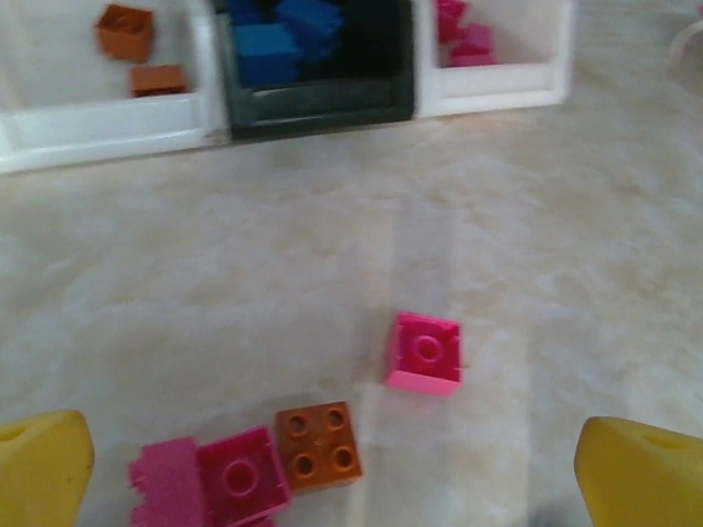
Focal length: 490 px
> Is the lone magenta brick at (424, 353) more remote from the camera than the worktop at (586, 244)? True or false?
False.
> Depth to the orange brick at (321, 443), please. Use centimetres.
About 19.9 centimetres.
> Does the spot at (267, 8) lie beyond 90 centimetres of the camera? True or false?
False.
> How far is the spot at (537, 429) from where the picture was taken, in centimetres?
About 24.3 centimetres.
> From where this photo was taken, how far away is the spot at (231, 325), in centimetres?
About 24.2 centimetres.
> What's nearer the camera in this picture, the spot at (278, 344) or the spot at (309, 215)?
The spot at (278, 344).
